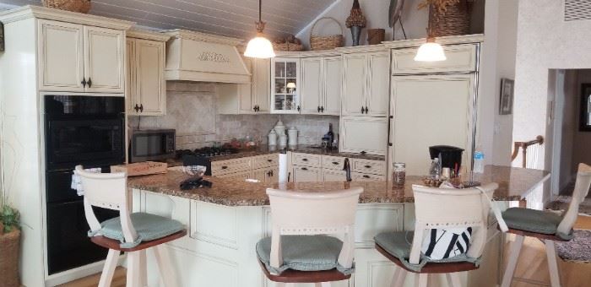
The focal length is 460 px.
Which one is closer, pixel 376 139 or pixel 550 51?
pixel 376 139

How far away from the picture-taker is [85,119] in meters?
3.69

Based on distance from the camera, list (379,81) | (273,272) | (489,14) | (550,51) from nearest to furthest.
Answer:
(273,272)
(489,14)
(379,81)
(550,51)

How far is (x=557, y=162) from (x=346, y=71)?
4906 mm

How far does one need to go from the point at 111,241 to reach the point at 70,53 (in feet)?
6.07

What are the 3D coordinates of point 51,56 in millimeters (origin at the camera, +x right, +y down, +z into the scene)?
(-1840, -654, 3480)

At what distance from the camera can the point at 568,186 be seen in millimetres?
8812

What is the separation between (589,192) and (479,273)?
6.84 m

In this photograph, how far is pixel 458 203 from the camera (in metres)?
2.07

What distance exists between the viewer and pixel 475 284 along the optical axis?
2.97 m

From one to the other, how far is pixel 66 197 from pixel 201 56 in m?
1.96

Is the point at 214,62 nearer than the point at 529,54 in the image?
Yes

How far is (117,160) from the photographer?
394cm

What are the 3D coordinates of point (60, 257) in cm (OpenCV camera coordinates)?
(-186, 90, 364)

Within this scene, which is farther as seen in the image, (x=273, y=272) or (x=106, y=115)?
(x=106, y=115)

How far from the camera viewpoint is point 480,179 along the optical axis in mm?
3172

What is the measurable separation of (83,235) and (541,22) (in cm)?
691

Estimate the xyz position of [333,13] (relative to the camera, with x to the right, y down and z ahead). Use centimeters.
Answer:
(50, -169, 601)

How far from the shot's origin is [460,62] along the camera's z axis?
4418 millimetres

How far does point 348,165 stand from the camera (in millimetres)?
2896

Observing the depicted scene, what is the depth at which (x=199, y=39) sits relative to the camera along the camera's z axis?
478cm

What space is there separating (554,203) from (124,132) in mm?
6793

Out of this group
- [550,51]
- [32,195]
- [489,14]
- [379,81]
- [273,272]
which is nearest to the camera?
[273,272]
